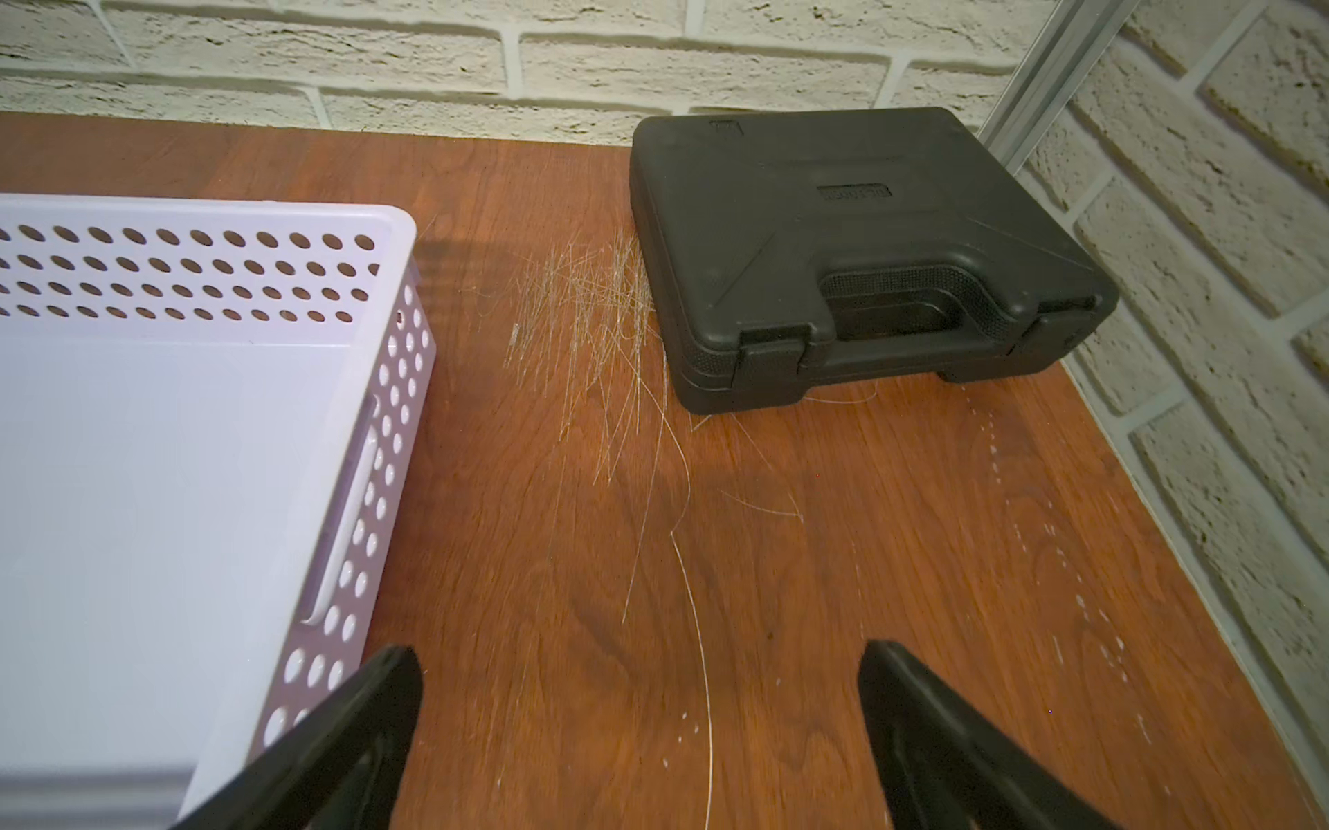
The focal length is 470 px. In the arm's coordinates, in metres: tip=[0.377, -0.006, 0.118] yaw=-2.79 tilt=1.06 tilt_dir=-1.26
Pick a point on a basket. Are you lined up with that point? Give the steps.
Basket: pixel (219, 350)
Where the gripper would land, going straight down: (628, 708)
Gap right in the picture ≈ -0.229 m
Gap up in the picture ≈ 0.156 m
Picture right, in the arm's axes = (cos(yaw), sin(yaw)) = (cos(-2.79), sin(-2.79)) = (-0.939, -0.344)
Picture up, in the arm's axes = (-sin(yaw), cos(yaw)) = (0.344, -0.939)
Move = gap right · picture right + gap up · picture up = -0.229 · (-0.939, -0.344) + 0.156 · (0.344, -0.939) = (0.269, -0.068) m
Target = tip + move = (0.377, -0.006) + (0.269, -0.068) = (0.646, -0.074) m
Length of the move = √(0.269² + (-0.068)²) = 0.277 m
Lined up (within 0.02 m)? 0.277 ≥ 0.02, so no
